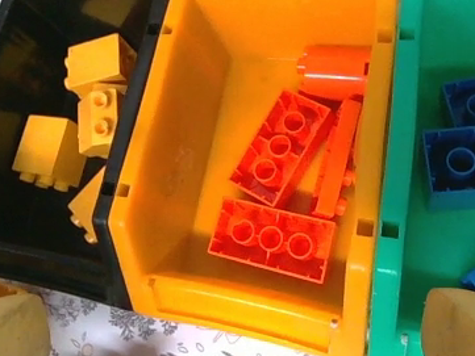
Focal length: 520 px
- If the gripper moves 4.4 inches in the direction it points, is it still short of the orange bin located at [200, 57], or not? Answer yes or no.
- Yes.
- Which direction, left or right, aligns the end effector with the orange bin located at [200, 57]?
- Left.
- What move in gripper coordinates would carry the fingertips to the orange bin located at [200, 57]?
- Left: 0.6 inches, down: 0.8 inches and forward: 8.6 inches.
